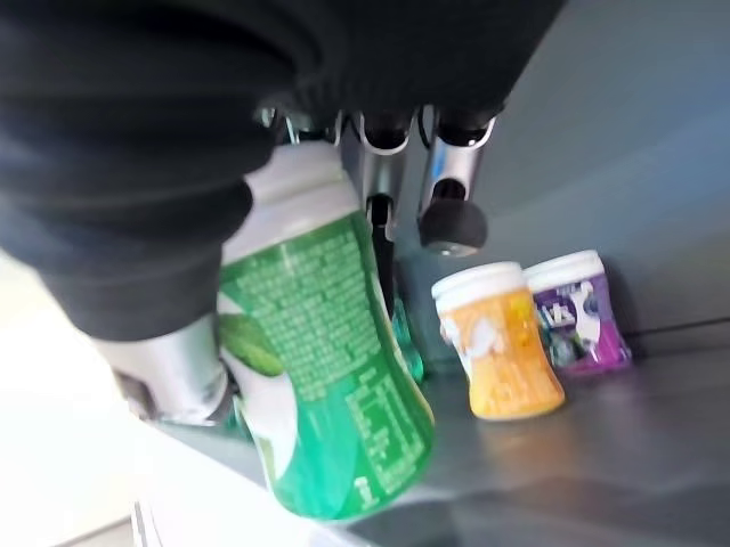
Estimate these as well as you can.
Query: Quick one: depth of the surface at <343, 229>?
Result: 89 millimetres.
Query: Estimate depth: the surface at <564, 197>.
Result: 365 millimetres.
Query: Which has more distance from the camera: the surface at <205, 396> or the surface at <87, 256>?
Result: The surface at <205, 396>.
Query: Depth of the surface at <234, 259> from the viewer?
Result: 83 millimetres.
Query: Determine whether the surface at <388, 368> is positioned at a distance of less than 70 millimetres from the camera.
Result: No.
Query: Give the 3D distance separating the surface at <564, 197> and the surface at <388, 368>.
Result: 357 millimetres.
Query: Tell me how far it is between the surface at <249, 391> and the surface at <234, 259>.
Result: 36 millimetres.
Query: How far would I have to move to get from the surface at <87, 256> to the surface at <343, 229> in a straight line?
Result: 52 millimetres.
